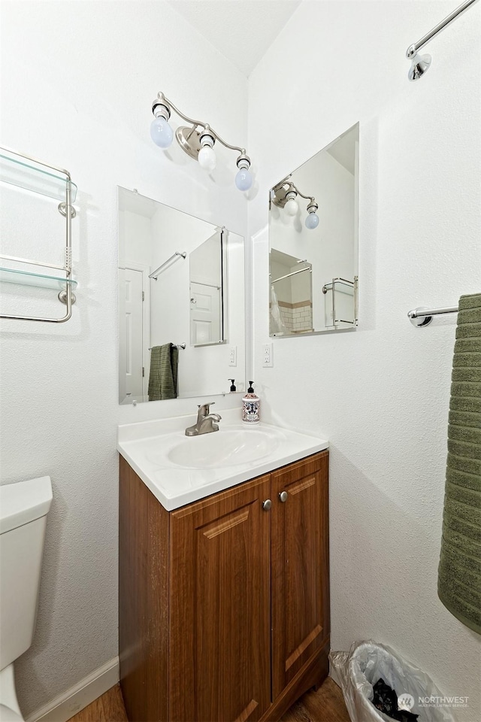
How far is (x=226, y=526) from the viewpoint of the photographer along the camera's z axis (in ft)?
2.48

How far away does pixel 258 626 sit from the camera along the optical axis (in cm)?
83

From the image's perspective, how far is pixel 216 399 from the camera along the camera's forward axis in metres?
1.41

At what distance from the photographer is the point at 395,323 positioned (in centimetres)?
91

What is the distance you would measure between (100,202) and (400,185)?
1046mm

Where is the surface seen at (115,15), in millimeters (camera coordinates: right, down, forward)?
(-480, -1325, 1084)

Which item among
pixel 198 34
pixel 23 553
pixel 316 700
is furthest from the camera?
pixel 198 34

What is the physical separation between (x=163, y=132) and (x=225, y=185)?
17.2 inches

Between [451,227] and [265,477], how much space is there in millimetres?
890

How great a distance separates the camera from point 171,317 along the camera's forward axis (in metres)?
1.28

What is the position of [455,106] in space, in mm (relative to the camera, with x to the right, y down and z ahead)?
(590, -700, 777)

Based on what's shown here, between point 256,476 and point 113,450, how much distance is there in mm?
591

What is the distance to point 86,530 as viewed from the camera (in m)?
1.02

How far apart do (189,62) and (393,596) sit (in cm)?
229

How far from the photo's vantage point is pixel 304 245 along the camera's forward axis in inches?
48.5

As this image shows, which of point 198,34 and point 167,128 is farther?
point 198,34

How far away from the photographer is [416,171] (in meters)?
0.86

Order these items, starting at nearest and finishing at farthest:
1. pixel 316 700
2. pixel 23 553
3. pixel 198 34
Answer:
pixel 23 553 < pixel 316 700 < pixel 198 34

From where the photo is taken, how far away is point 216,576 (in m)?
0.73

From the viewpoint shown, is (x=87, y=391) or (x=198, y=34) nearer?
(x=87, y=391)

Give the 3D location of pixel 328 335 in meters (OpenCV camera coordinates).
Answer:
(0.35, -0.10, 1.12)

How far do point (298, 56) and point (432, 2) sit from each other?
1.98 ft
